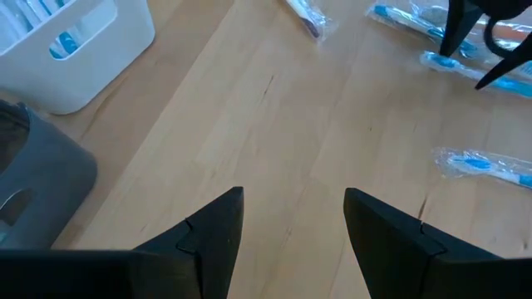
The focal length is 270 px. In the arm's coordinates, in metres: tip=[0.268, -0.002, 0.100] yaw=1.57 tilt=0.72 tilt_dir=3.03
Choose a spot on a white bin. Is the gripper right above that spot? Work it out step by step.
White bin: pixel (58, 84)
Going straight down, the gripper lands at: (268, 226)
Error right in the picture ≈ -0.159 m
Error up in the picture ≈ 0.096 m
Picture right, in the arm's axes = (cos(yaw), sin(yaw)) = (cos(1.57), sin(1.57)) = (0.001, 1.000)
Picture up, in the arm's axes = (-sin(yaw), cos(yaw)) = (-1.000, 0.001)
Move = error right · picture right + error up · picture up = -0.159 · (0.001, 1.000) + 0.096 · (-1.000, 0.001) = (-0.096, -0.159) m
Goal = tip + move = (0.268, -0.002) + (-0.096, -0.159) = (0.172, -0.161) m
Length of the move = √((-0.096)² + (-0.159)²) = 0.186 m
Lined up (within 0.02 m)? 0.186 ≥ 0.02, so no
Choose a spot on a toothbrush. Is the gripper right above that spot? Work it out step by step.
Toothbrush: pixel (438, 62)
Going straight down, the gripper lands at: (268, 226)
Error right in the picture ≈ 0.176 m
Error up in the picture ≈ 0.164 m
Picture right, in the arm's axes = (cos(yaw), sin(yaw)) = (cos(1.57), sin(1.57)) = (0.001, 1.000)
Picture up, in the arm's axes = (-sin(yaw), cos(yaw)) = (-1.000, 0.001)
Move = error right · picture right + error up · picture up = 0.176 · (0.001, 1.000) + 0.164 · (-1.000, 0.001) = (-0.164, 0.176) m
Goal = tip + move = (0.268, -0.002) + (-0.164, 0.176) = (0.104, 0.174) m
Length of the move = √((-0.164)² + 0.176²) = 0.241 m
Lined up (within 0.02 m)? 0.241 ≥ 0.02, so no
